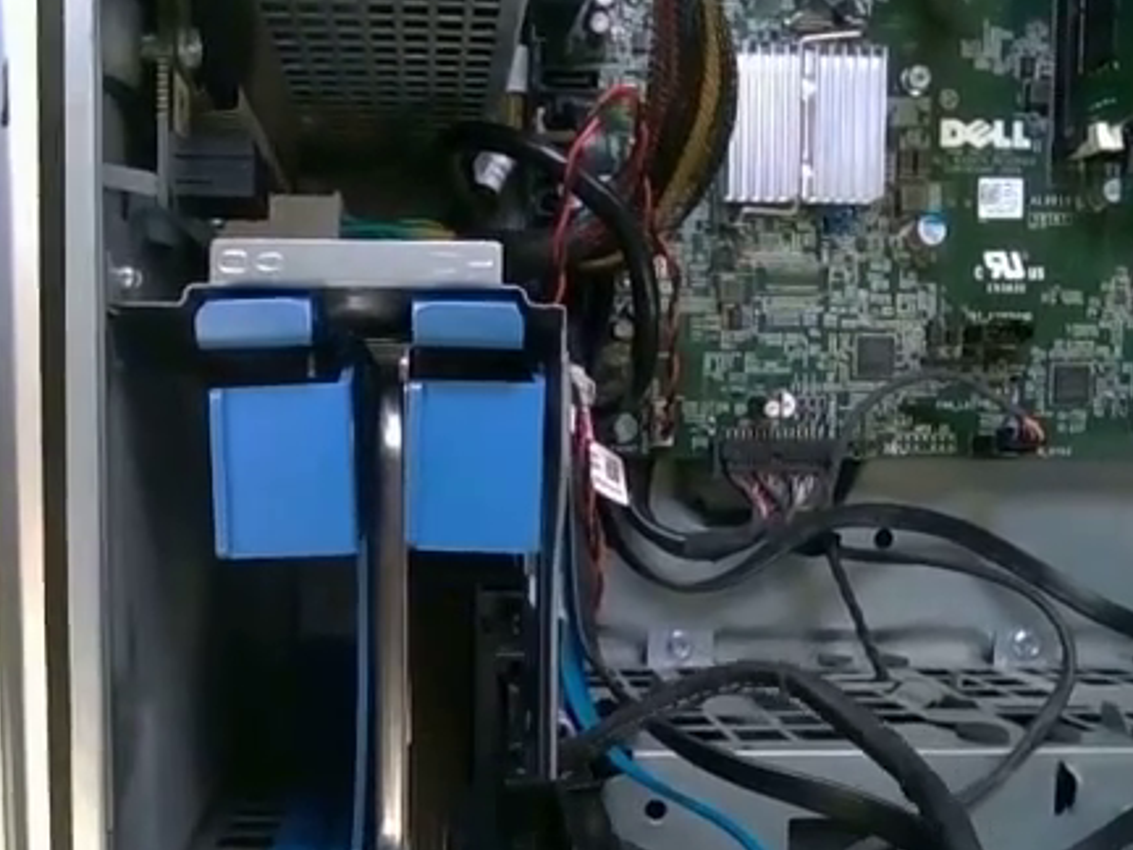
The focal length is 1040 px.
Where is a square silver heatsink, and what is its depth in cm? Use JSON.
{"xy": [806, 145], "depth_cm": 28.7}
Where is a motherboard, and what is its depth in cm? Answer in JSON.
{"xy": [1058, 242], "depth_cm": 29.7}
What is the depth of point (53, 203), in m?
0.144
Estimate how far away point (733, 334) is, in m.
0.294
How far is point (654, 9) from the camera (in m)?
0.224
